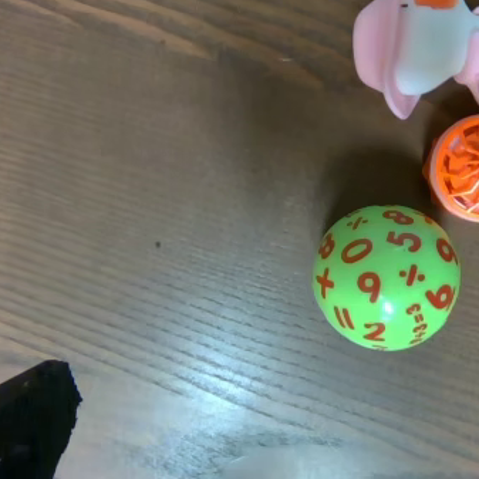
How far ahead along the tool axis is the ball from the TCP?
Answer: 87mm in the pointing direction.
Looking at the image, how far left or right of the fingertips is the ball?
Answer: About 41mm right.
